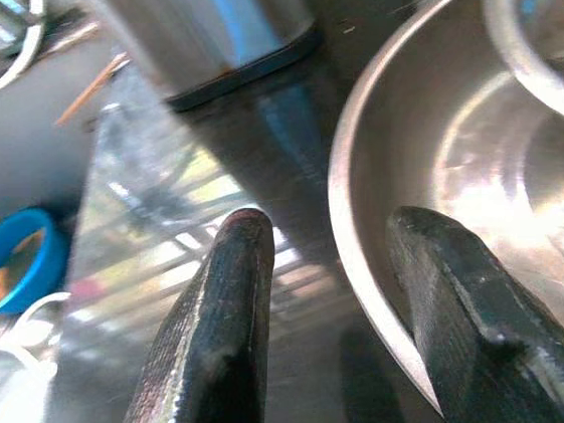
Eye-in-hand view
Query: Pixel (202,308) vs pixel (303,3), which is nearer the lens?
Result: pixel (202,308)
Query: Pixel (51,401) vs pixel (331,361), which is nearer the lens?
Result: pixel (331,361)
Query: Pixel (523,264) vs pixel (448,101), which is nearer the lens?
Result: pixel (523,264)
Query: What's the camera depth reading for pixel (207,6) (meters)? Digits only.
Result: 0.200
Query: distance pixel (448,101) and pixel (303,3)
In meters, please. Digits only.
Result: 0.102
